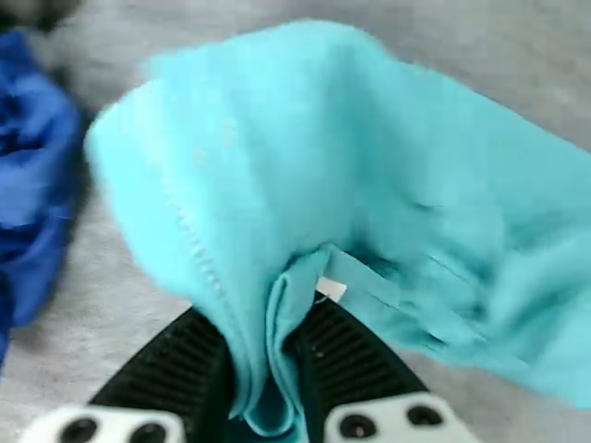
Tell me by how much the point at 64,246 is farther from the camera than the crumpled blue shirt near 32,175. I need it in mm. 30 mm.
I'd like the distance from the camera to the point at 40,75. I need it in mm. 162 mm.
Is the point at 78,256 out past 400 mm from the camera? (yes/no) No.
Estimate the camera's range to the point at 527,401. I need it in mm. 236 mm.
